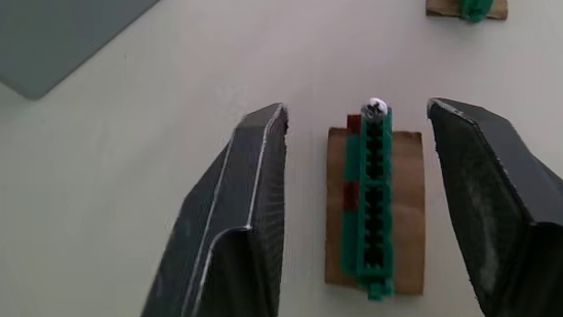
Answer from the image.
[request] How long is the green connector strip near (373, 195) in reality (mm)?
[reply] 48 millimetres
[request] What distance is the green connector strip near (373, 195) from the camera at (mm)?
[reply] 105 millimetres
